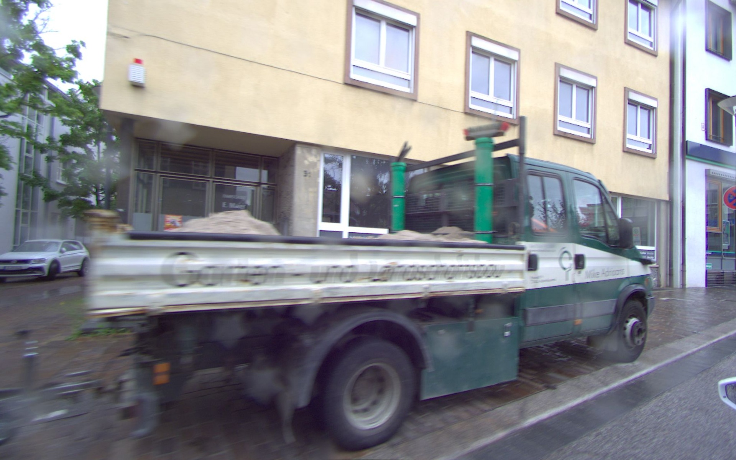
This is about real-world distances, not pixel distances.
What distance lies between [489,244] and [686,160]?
46.6 ft

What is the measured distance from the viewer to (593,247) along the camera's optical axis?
4.24 metres

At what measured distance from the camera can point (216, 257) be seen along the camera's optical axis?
2062 millimetres

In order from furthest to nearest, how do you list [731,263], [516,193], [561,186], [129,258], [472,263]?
1. [731,263]
2. [561,186]
3. [516,193]
4. [472,263]
5. [129,258]

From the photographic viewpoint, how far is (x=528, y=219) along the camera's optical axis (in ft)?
12.8

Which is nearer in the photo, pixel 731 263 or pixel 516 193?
pixel 516 193

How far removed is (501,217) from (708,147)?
14.9 m

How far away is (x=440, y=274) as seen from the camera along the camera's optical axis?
289 cm

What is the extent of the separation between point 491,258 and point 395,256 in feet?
3.18

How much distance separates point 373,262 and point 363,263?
0.08 m

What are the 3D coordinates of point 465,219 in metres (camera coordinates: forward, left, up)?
(3.97, -1.00, 0.14)

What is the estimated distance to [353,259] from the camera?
2.48m

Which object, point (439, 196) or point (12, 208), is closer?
point (439, 196)

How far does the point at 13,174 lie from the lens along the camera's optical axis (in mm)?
17383

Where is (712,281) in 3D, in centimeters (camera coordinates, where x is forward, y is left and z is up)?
(1321, -1195, -165)

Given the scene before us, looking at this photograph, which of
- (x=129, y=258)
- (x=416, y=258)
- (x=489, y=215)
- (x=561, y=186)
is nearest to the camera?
(x=129, y=258)

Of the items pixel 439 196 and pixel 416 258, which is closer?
pixel 416 258

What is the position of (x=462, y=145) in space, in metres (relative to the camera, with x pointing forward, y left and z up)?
(3.83, -0.93, 0.85)

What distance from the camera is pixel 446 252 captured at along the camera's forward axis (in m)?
2.93

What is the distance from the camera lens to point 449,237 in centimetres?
335

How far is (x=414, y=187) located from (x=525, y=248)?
1717mm

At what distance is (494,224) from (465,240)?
736 millimetres

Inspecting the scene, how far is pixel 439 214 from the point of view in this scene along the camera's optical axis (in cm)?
438
